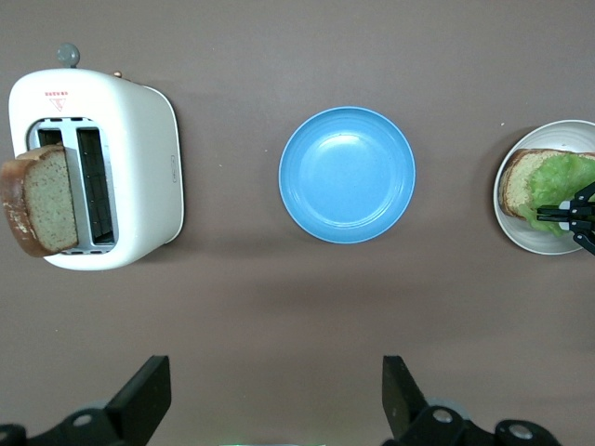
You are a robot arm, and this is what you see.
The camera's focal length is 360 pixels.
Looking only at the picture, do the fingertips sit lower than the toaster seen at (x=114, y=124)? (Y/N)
Y
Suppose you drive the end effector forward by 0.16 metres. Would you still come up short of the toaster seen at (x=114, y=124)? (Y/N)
Y
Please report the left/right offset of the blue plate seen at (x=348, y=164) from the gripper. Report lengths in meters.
0.081 to the right
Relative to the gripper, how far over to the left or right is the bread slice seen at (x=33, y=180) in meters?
0.243 to the left
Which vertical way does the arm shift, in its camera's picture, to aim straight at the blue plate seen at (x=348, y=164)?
up
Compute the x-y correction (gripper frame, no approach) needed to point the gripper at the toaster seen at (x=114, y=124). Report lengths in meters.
0.188 to the left and 0.152 up
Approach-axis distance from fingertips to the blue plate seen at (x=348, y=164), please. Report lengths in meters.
0.387
